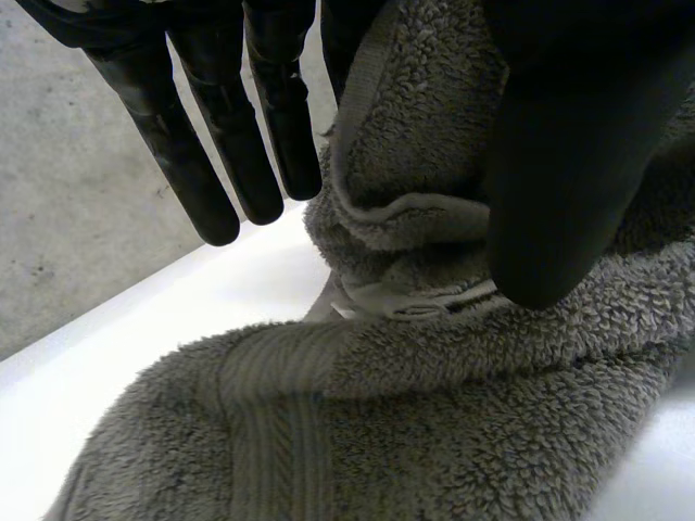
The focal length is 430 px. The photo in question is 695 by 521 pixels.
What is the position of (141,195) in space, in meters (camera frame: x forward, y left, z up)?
(0.653, 0.319, 0.105)

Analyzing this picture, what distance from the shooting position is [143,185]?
2.159 feet

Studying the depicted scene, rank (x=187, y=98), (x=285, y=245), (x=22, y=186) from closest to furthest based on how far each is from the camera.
(x=285, y=245) < (x=22, y=186) < (x=187, y=98)

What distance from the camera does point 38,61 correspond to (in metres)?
0.564

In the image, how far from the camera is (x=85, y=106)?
603 mm

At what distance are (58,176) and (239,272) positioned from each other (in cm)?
34.9

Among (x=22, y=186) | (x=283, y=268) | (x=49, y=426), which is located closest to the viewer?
(x=49, y=426)

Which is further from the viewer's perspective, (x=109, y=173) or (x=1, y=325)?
(x=109, y=173)

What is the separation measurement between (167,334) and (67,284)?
0.339 m

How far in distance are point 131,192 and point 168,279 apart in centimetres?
19.0

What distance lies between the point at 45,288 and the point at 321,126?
652 mm

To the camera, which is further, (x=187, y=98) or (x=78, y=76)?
(x=187, y=98)

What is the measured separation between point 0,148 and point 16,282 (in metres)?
0.168

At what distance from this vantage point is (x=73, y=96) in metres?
0.592

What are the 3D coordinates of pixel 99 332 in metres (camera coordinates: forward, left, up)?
(0.423, 0.249, -0.069)

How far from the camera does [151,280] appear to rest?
0.593m

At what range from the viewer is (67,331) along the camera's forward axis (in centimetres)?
49.9

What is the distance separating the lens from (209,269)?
49.2cm

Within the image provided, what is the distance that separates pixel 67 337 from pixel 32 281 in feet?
0.408

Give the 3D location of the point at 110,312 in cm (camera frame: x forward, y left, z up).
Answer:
(50.5, 28.4, -5.7)

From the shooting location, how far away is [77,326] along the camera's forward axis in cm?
51.0

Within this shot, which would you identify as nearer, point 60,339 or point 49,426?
point 49,426

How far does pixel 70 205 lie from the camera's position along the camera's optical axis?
22.70 inches
